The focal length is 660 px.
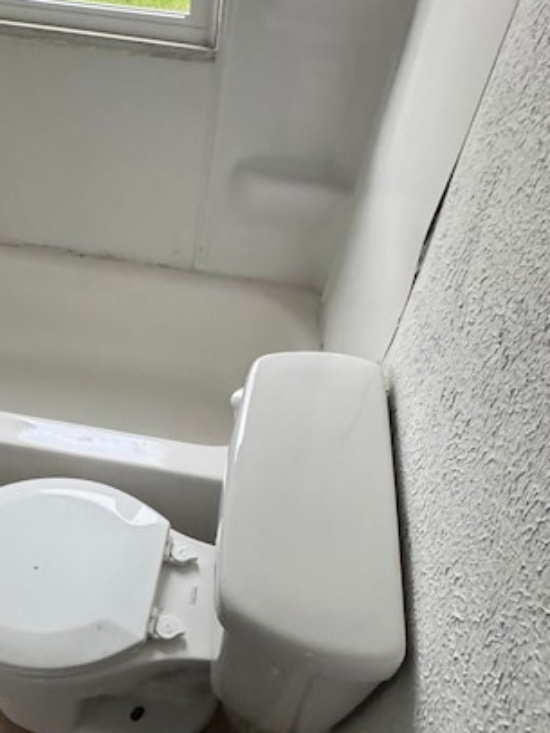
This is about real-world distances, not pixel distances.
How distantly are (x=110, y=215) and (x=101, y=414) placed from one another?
53 cm

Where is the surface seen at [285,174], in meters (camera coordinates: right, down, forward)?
(0.01, -0.44, 1.62)

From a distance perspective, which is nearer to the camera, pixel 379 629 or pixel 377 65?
pixel 379 629

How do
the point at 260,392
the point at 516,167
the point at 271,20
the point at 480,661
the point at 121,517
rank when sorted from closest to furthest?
1. the point at 480,661
2. the point at 516,167
3. the point at 260,392
4. the point at 121,517
5. the point at 271,20

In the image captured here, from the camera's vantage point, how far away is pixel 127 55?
4.81 feet

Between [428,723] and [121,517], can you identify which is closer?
[428,723]

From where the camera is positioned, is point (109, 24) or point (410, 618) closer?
point (410, 618)

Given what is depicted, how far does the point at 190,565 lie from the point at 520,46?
32.3 inches

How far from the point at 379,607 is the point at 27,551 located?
0.62 m

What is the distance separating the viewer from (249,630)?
648mm

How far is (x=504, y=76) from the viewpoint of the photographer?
0.68 m

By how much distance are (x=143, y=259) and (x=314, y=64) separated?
0.63 metres

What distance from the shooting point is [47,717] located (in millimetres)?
1086

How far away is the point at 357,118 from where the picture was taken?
5.02 ft

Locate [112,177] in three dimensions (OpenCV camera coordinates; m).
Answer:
(-0.41, -0.46, 1.64)

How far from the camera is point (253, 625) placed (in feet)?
2.11

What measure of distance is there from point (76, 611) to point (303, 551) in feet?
1.49

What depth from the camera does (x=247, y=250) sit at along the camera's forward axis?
175cm

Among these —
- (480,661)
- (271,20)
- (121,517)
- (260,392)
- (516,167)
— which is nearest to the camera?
(480,661)

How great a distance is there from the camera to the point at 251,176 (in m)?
1.62

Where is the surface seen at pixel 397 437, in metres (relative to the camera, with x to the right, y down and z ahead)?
(0.14, 0.09, 0.82)

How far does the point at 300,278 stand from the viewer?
181 centimetres

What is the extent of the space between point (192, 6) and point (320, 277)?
2.26 feet
